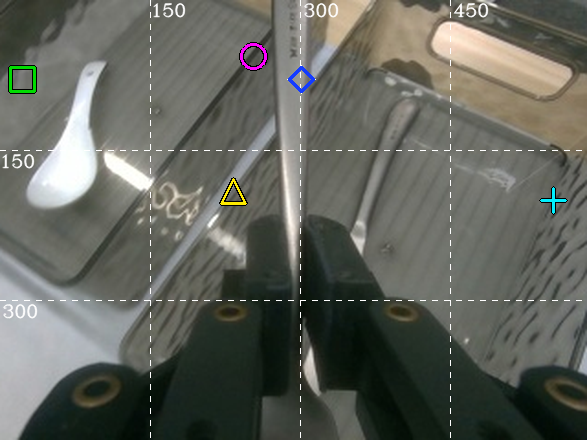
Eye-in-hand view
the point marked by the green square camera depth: 25.6 cm
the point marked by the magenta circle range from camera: 21.5 cm
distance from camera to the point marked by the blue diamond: 9.3 cm
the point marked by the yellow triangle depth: 18.4 cm
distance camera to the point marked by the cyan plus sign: 26.8 cm
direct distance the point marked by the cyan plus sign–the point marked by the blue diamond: 23.9 cm
